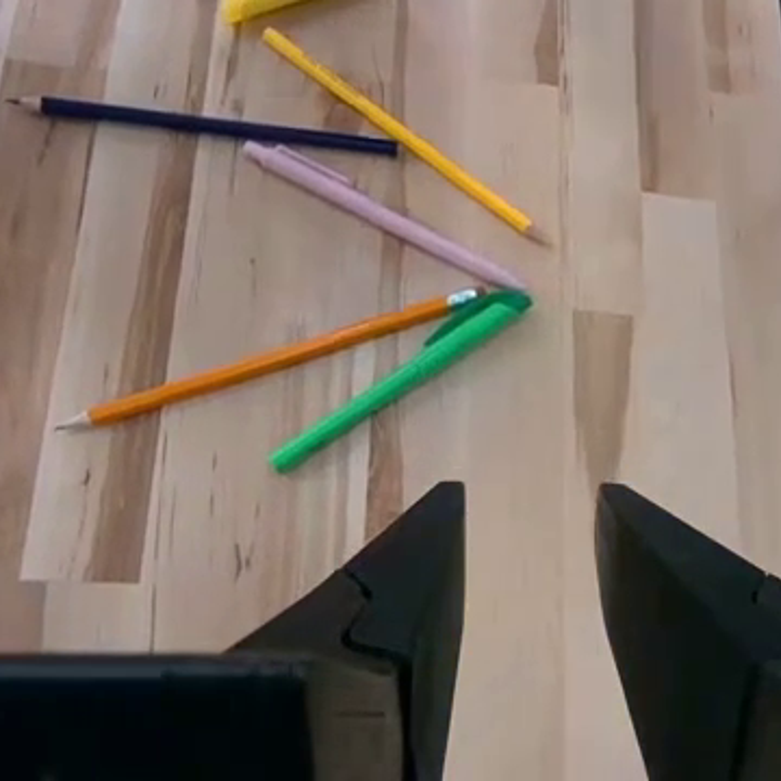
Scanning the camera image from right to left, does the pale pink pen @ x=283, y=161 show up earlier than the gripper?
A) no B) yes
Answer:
A)
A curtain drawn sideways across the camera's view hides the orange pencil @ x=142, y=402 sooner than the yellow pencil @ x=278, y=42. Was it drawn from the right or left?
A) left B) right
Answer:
A)
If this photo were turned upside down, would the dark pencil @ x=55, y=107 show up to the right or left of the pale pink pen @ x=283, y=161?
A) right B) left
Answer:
A)
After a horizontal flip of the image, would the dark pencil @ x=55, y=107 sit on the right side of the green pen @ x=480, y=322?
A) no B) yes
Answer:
B)
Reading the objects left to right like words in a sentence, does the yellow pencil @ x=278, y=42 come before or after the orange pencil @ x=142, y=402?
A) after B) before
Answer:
A)
